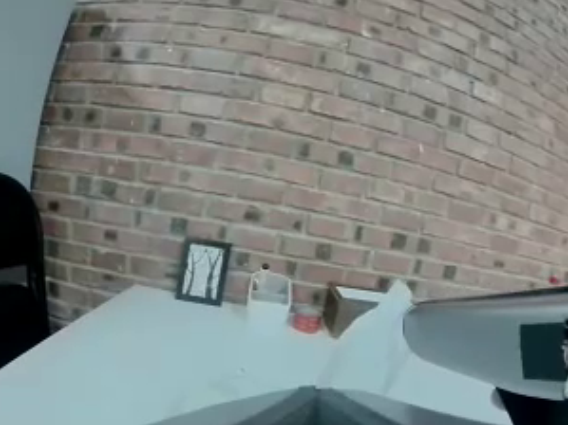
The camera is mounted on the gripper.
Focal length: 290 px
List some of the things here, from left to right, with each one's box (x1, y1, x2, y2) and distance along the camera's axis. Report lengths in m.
black picture frame: [175, 239, 232, 305]; 0.653 m
red candle: [293, 305, 321, 334]; 0.617 m
brown wooden box: [323, 283, 380, 338]; 0.603 m

